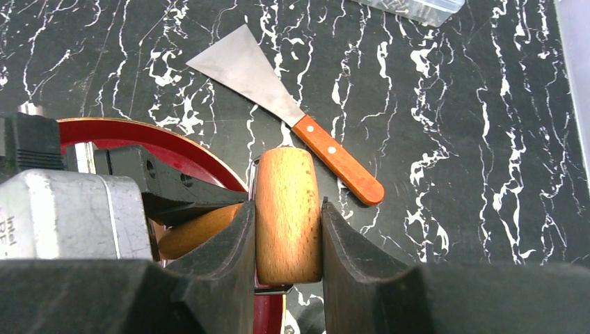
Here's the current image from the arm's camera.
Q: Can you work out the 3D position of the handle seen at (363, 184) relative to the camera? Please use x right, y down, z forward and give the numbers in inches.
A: [2.7, 0.6, 11.8]
